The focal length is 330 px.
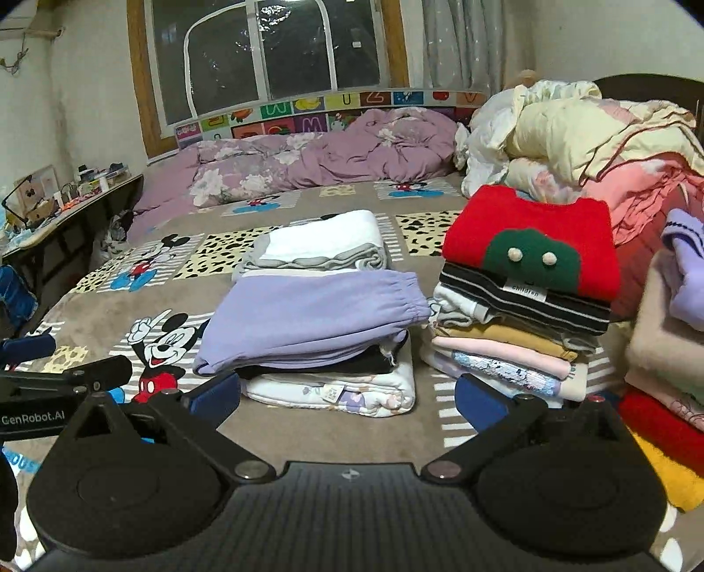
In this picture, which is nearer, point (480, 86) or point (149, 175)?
point (480, 86)

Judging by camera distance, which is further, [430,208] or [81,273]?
[81,273]

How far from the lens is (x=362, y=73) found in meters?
1.394

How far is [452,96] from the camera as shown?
137.2 cm

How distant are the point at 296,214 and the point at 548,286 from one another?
86.7 centimetres

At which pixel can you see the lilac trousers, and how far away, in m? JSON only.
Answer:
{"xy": [308, 317], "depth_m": 0.373}

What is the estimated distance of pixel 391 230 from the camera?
0.825 m

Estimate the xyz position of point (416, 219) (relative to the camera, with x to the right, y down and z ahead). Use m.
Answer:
(0.190, -0.213, 0.875)

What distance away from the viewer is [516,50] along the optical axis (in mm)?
1188

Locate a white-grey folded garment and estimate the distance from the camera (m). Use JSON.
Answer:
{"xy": [321, 247], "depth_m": 0.494}

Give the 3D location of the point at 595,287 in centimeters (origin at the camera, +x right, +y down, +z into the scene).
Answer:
(21.8, -0.8, 22.9)

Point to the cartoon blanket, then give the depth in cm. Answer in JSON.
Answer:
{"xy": [110, 304], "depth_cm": 67.8}

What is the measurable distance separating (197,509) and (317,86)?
1.750 metres

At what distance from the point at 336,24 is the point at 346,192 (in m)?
0.981

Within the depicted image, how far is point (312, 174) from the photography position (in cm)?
128.2

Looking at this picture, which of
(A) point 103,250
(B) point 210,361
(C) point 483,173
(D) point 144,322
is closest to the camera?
(B) point 210,361

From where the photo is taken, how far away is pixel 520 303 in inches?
11.35

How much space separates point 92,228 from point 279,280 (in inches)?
82.69

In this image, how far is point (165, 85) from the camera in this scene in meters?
1.341

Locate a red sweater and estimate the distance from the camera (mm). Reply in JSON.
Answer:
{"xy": [528, 242], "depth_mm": 261}

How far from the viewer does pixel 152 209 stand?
1386mm
